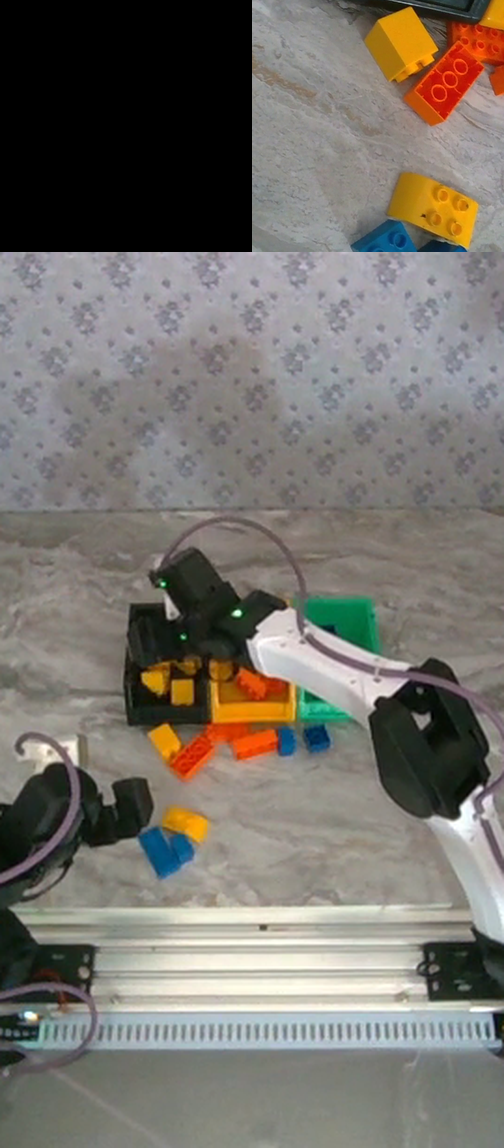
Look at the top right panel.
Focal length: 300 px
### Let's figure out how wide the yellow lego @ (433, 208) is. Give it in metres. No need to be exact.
0.03 m

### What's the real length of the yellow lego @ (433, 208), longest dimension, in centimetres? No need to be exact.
6 cm

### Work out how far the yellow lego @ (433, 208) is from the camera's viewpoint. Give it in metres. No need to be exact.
0.19 m

